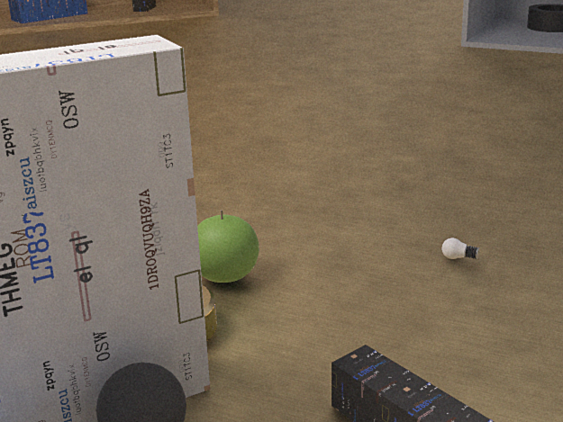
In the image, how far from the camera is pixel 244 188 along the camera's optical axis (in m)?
1.077

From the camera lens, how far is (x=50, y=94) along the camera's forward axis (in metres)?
0.523

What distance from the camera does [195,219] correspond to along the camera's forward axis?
609mm

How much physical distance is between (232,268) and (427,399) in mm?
285

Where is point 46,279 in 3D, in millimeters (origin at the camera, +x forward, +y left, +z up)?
(568, 167, -49)

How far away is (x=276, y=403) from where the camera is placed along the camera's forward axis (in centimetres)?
65.5

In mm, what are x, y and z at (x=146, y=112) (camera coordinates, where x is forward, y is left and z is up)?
(559, 95, 70)

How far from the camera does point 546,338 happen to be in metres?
0.728

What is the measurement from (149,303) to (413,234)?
16.16 inches

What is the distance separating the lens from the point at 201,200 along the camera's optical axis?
1045mm

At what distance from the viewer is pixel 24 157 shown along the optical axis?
0.530 metres

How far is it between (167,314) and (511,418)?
0.283 meters

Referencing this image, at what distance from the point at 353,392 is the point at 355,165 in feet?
1.862

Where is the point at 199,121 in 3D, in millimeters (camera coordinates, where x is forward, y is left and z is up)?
(1354, 140, 152)

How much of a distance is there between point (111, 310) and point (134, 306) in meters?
0.018

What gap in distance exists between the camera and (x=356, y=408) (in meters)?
0.622

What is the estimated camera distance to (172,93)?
563 mm
